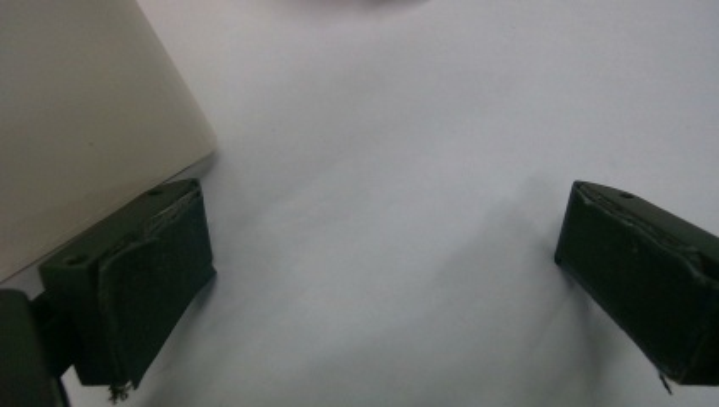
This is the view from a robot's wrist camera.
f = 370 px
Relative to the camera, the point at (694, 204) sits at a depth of 10.6 cm.
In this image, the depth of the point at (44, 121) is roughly 6.9 cm.
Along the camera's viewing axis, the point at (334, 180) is 10.6 cm out.
